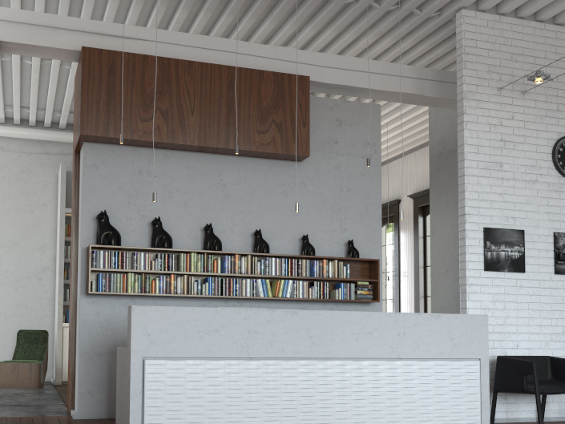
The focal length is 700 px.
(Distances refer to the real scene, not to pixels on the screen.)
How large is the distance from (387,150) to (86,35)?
791 cm

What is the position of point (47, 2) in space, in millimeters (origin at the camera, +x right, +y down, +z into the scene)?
(-2672, -2397, 8177)

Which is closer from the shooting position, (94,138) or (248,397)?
(248,397)

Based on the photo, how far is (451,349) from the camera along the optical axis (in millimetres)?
6679

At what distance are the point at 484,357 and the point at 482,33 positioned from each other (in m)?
3.68

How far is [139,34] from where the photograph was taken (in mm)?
7812

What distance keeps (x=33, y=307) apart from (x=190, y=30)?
19.8ft

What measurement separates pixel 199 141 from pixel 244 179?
0.72 m

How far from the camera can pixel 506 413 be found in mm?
7596

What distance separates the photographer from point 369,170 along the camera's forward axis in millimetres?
8658

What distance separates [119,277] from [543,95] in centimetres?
523

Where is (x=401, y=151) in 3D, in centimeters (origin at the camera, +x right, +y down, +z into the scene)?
(238, -118, 1439)

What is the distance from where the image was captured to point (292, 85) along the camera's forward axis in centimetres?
817

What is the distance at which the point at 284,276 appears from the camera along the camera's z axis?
7814mm

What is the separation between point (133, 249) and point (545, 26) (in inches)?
212

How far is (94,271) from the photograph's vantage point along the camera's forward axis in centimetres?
721

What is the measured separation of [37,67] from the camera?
9840 mm

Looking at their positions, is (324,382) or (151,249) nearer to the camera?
(324,382)

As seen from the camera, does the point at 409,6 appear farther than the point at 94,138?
Yes

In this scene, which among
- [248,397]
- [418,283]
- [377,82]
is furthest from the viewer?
[418,283]

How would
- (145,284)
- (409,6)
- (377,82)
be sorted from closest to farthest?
1. (145,284)
2. (409,6)
3. (377,82)

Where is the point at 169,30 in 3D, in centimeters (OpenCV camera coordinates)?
(-136, -220, 872)

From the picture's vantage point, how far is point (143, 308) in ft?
18.7
